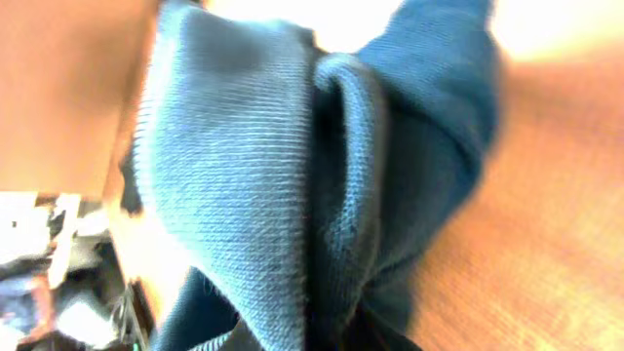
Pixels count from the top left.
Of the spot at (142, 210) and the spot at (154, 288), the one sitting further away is the spot at (142, 210).
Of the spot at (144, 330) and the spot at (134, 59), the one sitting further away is the spot at (134, 59).
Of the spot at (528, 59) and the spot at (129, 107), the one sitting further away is the spot at (129, 107).
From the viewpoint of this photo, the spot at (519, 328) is 164 mm away.
